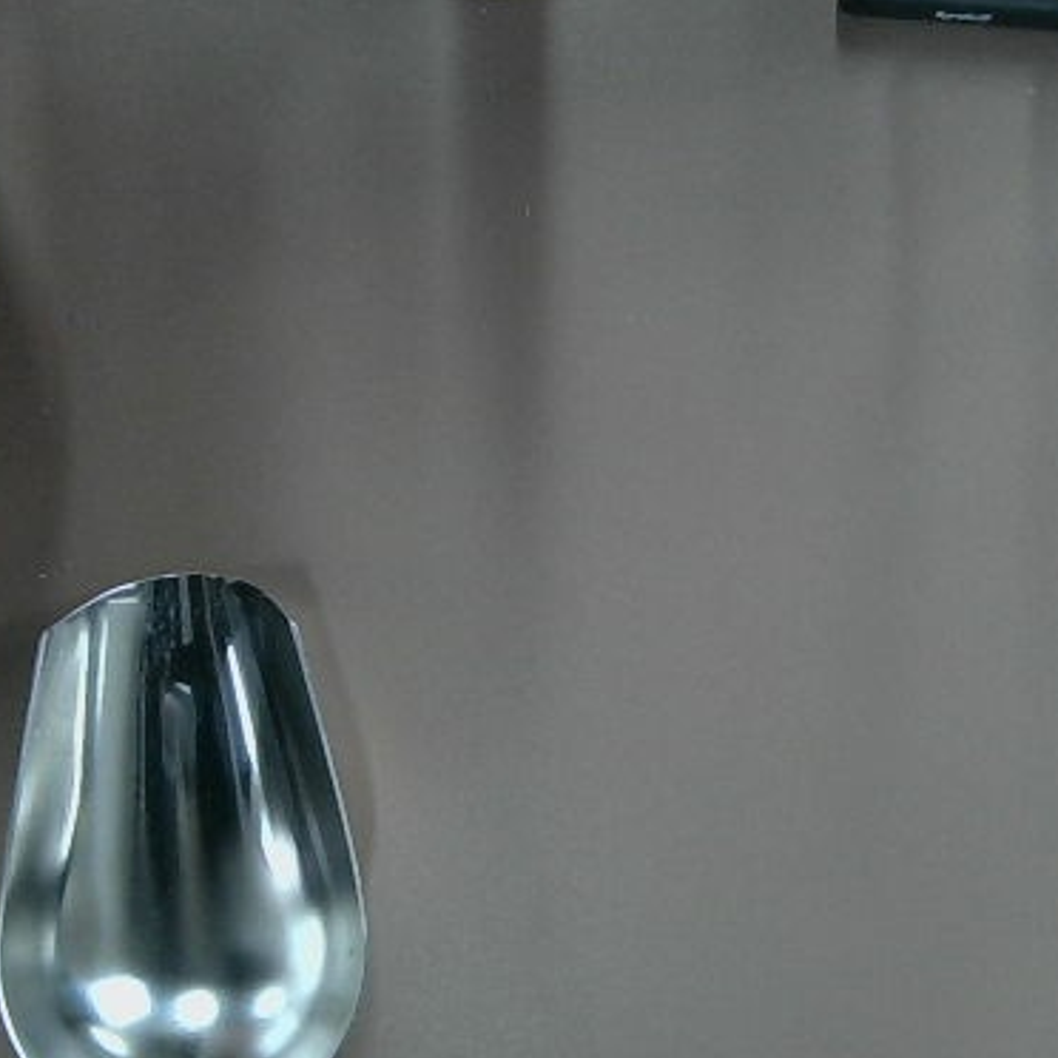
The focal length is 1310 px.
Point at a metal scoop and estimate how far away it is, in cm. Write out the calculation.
Pixel: (177, 957)
Endpoints: (0, 897), (365, 938)
Apparent span = sqrt((365 - 0)^2 + (938 - 897)^2) = 367 px
Physical span: about 9.6 cm
Depth = focal length * physical span / apparent span = 1310 * 9.6 / 367 = 34.3 cm
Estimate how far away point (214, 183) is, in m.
0.36
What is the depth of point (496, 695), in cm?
38.4
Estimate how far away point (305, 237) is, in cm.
36.8
